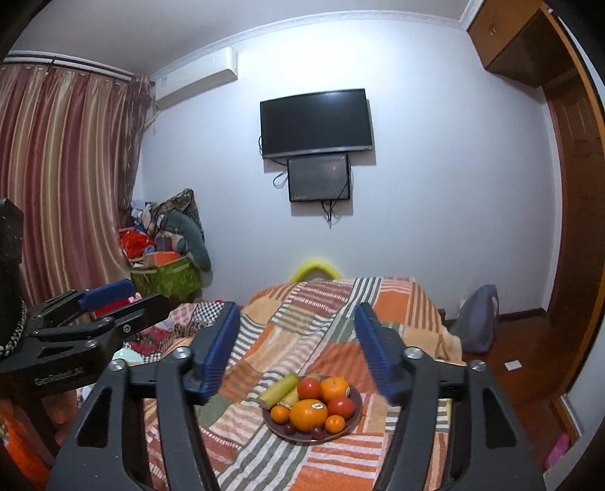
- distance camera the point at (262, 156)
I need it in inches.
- 58.7 inches
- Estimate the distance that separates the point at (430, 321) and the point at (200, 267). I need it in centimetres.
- 161.8 centimetres
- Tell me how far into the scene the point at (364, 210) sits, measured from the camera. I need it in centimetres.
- 145.3 centimetres
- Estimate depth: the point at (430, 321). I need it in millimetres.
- 631 millimetres
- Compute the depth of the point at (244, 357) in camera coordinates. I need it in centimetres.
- 56.9 centimetres
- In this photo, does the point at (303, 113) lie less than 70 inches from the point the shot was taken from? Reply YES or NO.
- YES
